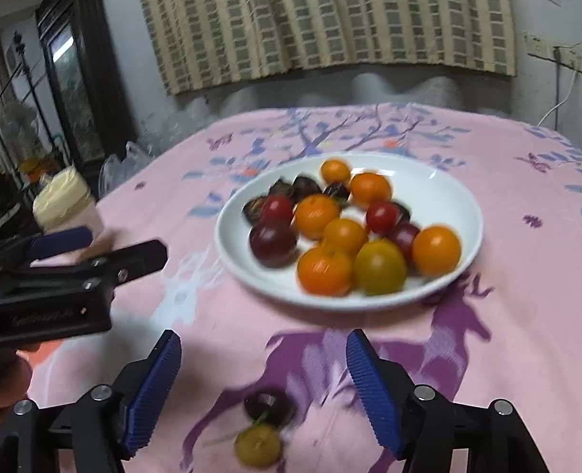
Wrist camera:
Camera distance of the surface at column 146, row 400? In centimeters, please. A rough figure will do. 7
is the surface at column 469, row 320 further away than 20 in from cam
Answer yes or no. no
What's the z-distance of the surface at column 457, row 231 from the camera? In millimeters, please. 241
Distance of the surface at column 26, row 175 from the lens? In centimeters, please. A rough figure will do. 203
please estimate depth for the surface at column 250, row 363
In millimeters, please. 190
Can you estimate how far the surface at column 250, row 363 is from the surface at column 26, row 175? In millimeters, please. 3296
